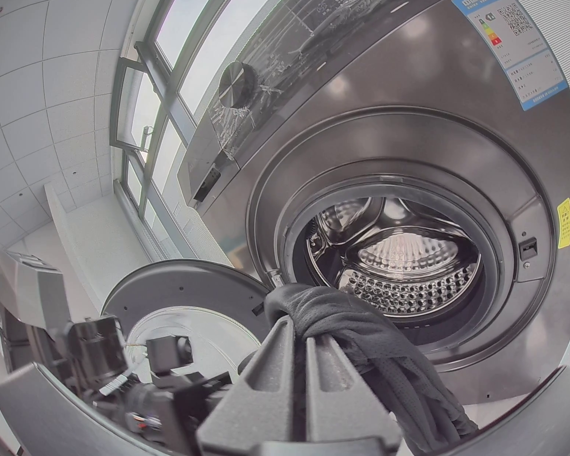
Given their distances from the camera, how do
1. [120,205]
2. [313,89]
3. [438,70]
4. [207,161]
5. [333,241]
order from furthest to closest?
[120,205] → [333,241] → [207,161] → [313,89] → [438,70]

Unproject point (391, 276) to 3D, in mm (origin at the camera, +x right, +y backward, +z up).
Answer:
(312, -512, -148)

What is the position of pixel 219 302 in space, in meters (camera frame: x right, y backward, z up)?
(-0.118, -0.329, -0.135)

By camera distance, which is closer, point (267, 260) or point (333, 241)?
point (267, 260)

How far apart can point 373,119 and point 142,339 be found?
1.614ft

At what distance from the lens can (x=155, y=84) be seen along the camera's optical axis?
1.257 m

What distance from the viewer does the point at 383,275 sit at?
0.528m

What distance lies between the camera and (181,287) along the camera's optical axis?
0.317 m

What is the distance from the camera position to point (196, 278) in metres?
0.322

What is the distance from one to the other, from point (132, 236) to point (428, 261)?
4.154 meters

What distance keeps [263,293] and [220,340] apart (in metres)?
0.116

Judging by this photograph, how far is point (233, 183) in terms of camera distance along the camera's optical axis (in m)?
0.295

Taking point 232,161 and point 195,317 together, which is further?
point 195,317

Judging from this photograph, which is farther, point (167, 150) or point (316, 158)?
point (167, 150)

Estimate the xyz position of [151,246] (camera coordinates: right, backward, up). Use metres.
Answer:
(-2.499, -3.193, -0.378)

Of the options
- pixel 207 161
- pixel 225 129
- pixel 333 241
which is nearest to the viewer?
pixel 225 129

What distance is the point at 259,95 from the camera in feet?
0.618

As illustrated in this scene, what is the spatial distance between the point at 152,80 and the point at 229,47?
3.077ft

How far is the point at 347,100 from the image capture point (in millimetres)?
152

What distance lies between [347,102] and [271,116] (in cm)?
8.9

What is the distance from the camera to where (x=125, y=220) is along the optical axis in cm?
302.2

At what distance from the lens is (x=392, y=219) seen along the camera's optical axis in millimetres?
460

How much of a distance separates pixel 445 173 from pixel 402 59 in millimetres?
109
